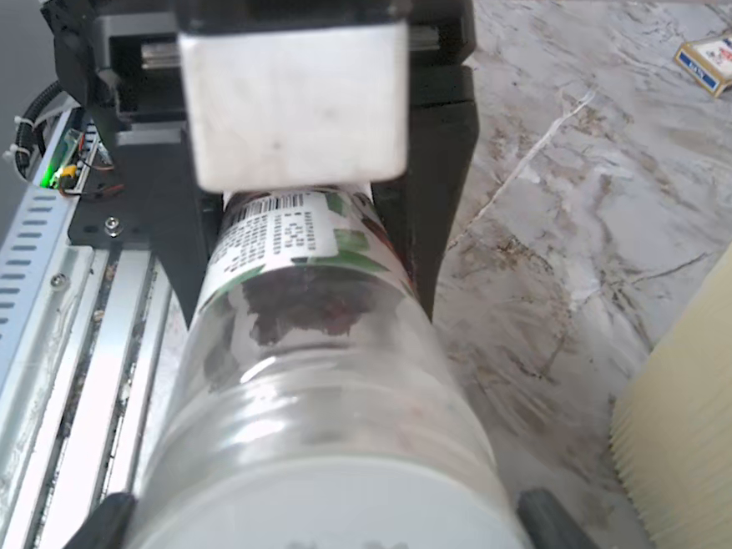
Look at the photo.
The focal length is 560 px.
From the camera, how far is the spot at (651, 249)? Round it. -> Around 44 centimeters
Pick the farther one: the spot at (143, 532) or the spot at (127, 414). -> The spot at (127, 414)
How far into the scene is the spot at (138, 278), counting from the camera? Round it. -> Around 39 centimeters
